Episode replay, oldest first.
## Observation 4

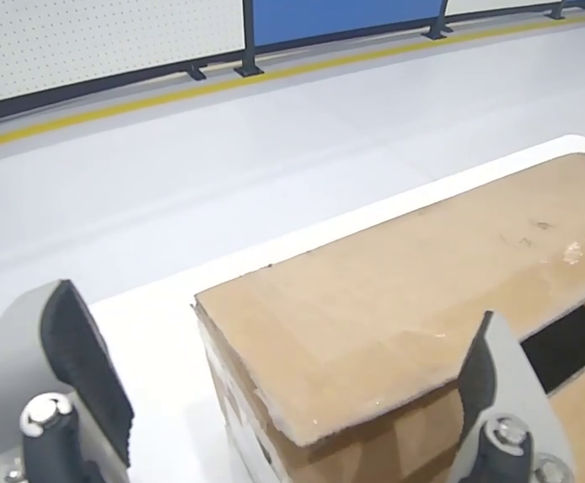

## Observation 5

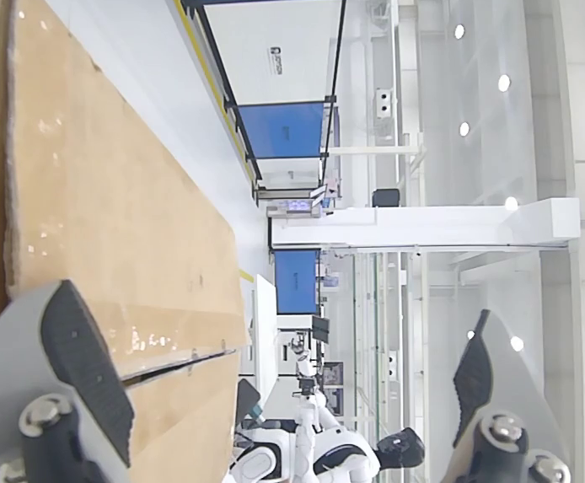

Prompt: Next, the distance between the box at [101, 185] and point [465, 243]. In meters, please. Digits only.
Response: 5.4

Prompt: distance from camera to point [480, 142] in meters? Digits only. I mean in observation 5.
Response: 5.7

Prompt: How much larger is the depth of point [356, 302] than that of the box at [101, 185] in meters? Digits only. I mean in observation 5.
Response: 6.5

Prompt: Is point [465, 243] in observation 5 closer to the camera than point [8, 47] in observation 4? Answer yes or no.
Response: No

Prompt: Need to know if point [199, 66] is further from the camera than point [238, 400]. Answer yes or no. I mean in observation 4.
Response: Yes

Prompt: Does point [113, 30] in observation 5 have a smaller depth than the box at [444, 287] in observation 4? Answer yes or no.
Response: No

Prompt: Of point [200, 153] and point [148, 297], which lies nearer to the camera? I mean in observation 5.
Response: point [148, 297]

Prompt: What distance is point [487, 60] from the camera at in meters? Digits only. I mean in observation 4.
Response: 2.7

